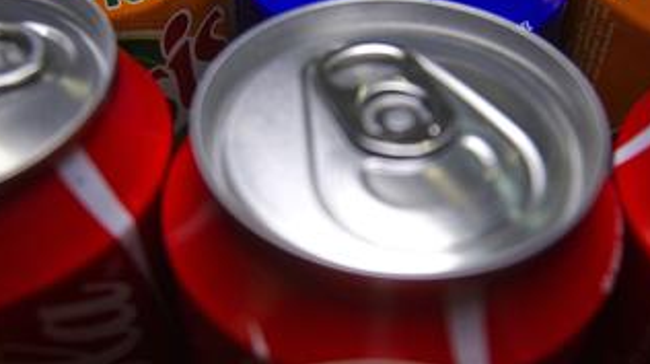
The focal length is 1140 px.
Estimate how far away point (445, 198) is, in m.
0.166
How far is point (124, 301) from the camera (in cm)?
17.5
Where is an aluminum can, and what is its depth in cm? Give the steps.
Position in the image: (393, 198)
Edges: (167, 198), (611, 198)
Span in pixels = 611 - 167 = 444 px
Actual span ≈ 6.5 cm
Depth = focal length × actual span / span in pixels = 1140 × 6.5 / 444 = 16.7 cm
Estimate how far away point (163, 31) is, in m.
0.215
